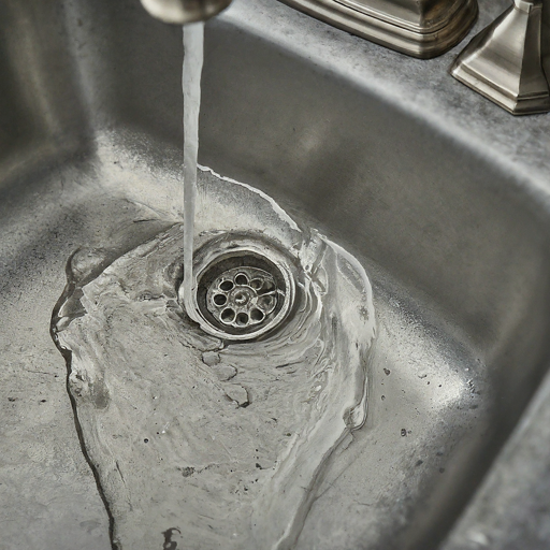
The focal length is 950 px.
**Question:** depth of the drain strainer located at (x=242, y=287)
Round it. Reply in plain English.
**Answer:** The camera is separated from the drain strainer located at (x=242, y=287) by 89 centimetres.

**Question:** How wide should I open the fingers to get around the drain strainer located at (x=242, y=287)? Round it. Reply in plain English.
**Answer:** The drain strainer located at (x=242, y=287) is roughly 10 centimetres across.

